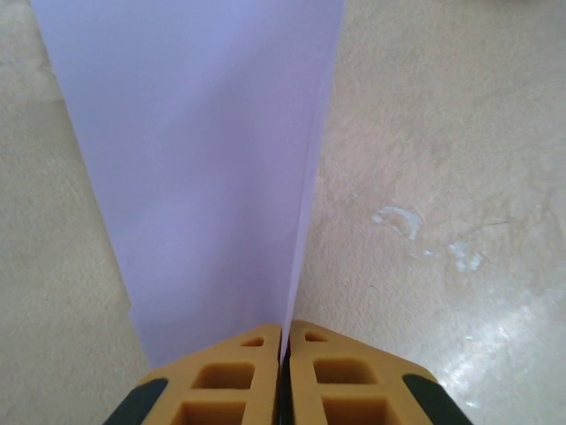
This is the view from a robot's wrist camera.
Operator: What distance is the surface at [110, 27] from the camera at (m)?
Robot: 0.11 m
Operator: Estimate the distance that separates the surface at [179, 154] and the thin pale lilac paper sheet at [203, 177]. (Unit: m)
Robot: 0.01 m
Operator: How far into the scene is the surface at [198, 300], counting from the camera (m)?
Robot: 0.10 m
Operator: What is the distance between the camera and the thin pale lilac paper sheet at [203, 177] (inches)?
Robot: 4 in
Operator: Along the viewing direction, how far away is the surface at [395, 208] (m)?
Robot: 0.11 m
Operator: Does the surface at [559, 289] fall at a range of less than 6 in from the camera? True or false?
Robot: true
